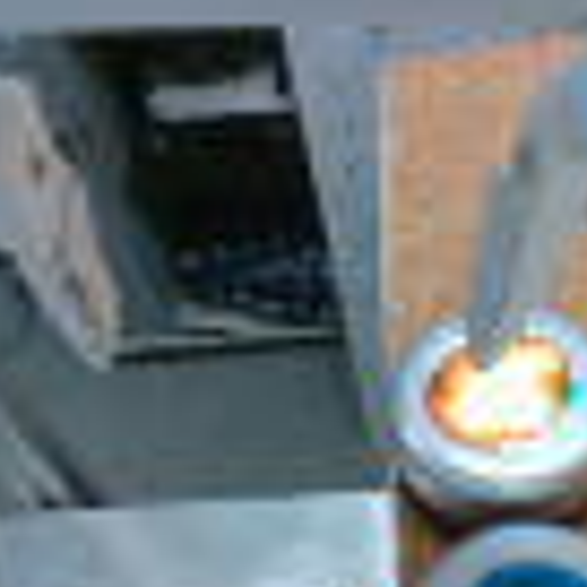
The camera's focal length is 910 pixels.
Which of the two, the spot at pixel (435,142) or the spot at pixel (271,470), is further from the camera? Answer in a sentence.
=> Checking the spot at pixel (435,142) against the spot at pixel (271,470), the farther from the camera turns out to be the spot at pixel (271,470).
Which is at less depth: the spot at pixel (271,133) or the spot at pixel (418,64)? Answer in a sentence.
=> Of the spot at pixel (271,133) and the spot at pixel (418,64), the one in front from the camera's view is the spot at pixel (418,64).
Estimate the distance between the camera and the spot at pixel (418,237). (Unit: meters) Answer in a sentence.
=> Along the camera's viewing axis, the spot at pixel (418,237) is 0.356 m out.
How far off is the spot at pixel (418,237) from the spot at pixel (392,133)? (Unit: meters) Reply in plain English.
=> Straight-line distance, the spot at pixel (392,133) to the spot at pixel (418,237): 0.062 m.
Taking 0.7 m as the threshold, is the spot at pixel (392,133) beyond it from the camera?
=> No.
